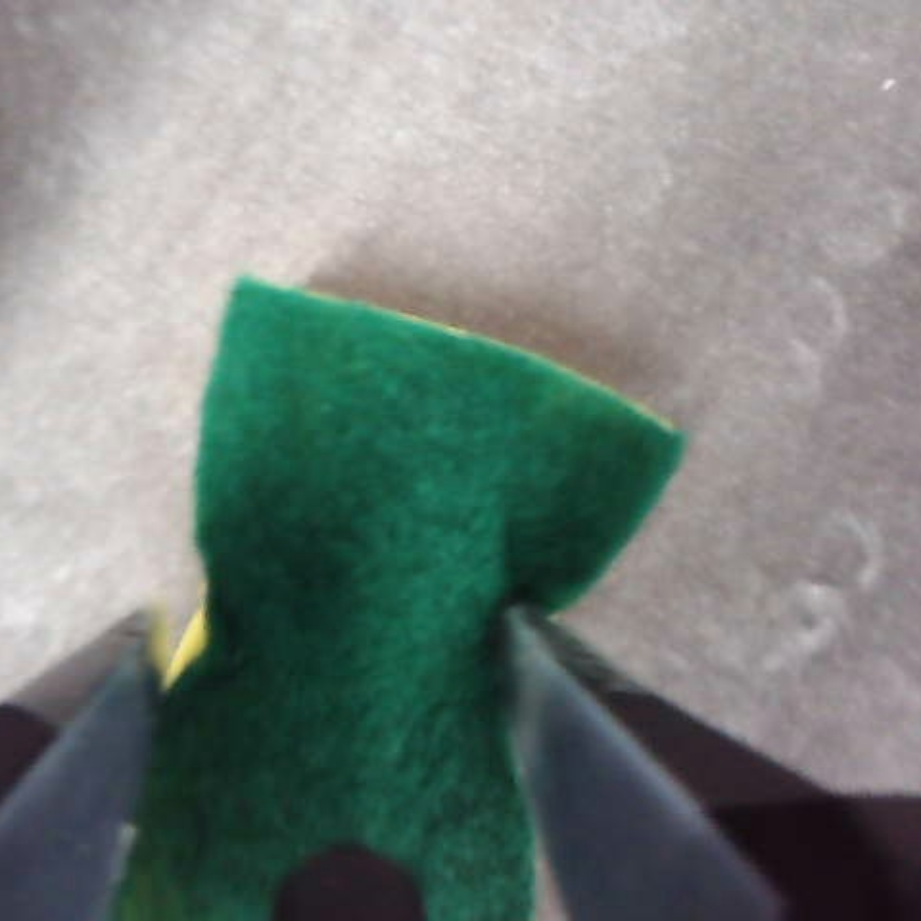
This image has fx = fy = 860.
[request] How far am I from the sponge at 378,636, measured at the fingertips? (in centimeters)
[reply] The sponge at 378,636 lies roughly 1.5 cm from the fingertips.
